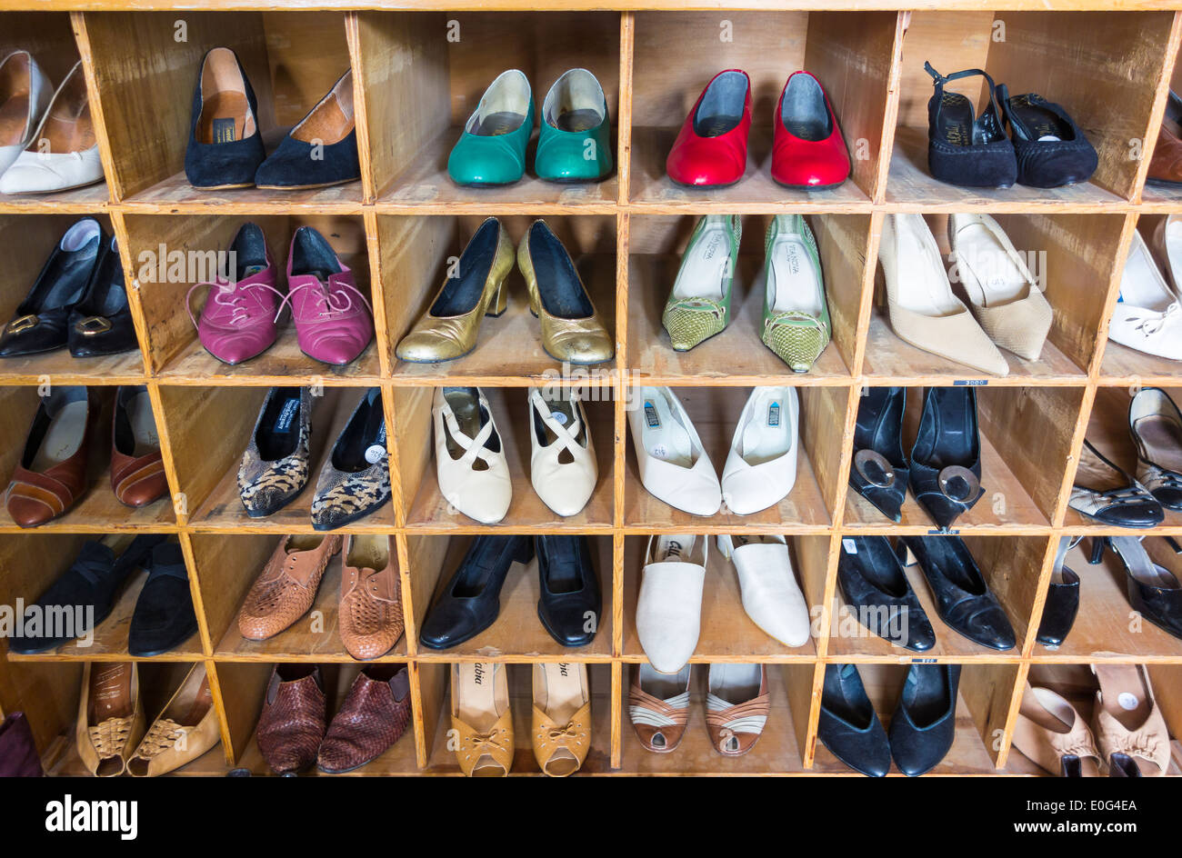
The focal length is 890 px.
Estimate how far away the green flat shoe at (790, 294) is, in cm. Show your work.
Opposite edges: (795, 215), (794, 372)
Physical size across the view ≈ 35.1 cm
Apparent size = sqrt((795 - 794)^2 + (372 - 215)^2) = 157 px
Depth = focal length * physical size / apparent size = 890 * 35.1 / 157 = 199.0 cm
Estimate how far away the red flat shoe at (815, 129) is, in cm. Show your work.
Opposite edges: (806, 71), (806, 188)
Physical size across the view ≈ 23.2 cm
Apparent size = 188 - 71 = 117 px
Depth = focal length * physical size / apparent size = 890 * 23.2 / 117 = 176.5 cm
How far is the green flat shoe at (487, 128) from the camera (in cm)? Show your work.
Opposite edges: (505, 70), (484, 185)
Physical size across the view ≈ 22.8 cm
Apparent size = sqrt((505 - 484)^2 + (185 - 70)^2) = 117 px
Depth = focal length * physical size / apparent size = 890 * 22.8 / 117 = 173.4 cm
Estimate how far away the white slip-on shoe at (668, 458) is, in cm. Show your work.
Opposite edges: (637, 387), (696, 515)
Physical size across the view ≈ 35.3 cm
Apparent size = sqrt((696 - 637)^2 + (515 - 387)^2) = 141 px
Depth = focal length * physical size / apparent size = 890 * 35.3 / 141 = 222.8 cm
